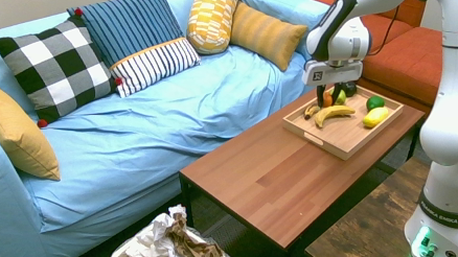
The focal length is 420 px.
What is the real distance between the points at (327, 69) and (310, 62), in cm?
6.4
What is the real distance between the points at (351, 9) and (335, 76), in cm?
35.4
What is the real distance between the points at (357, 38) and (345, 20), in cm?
12.5
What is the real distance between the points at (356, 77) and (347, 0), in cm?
41.1
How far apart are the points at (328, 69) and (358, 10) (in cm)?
32.7
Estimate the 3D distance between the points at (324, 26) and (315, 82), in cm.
25.7
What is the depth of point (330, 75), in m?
1.303
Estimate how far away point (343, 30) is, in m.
1.125
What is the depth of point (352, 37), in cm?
112.3
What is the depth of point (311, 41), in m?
1.122
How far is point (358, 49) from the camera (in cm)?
113.1
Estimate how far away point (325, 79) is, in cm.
130.5
